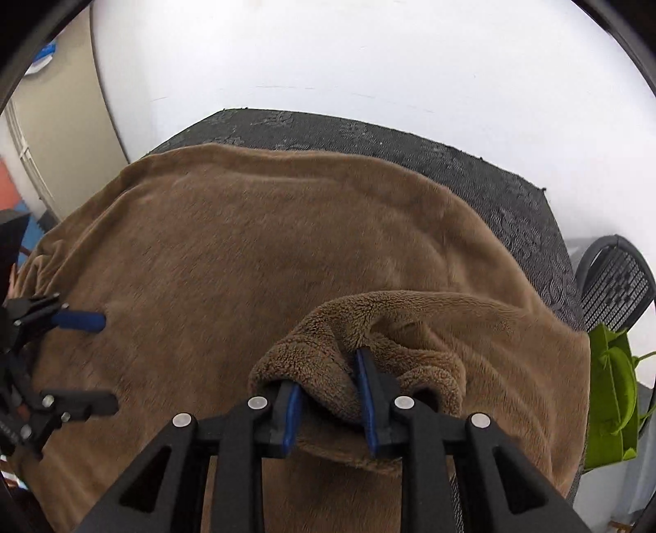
Tell me: the table near column 471, row 163 or the brown fleece garment near column 229, row 245, which is nearer the camera? Format: JSON
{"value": "brown fleece garment"}
Estimate the camera's range to the spot at column 217, row 83. Answer in cm. Format: JSON
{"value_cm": 43}
How far is the spot at column 151, row 372 from me, looking through this camera? Answer in cm. Format: JSON
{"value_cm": 12}
Less than 30 centimeters between the lens and the spot at column 249, row 286? Format: JSON
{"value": true}
Is the spot at column 406, row 379 in front of the spot at column 455, row 318, as seen from the camera? Format: JSON
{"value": true}
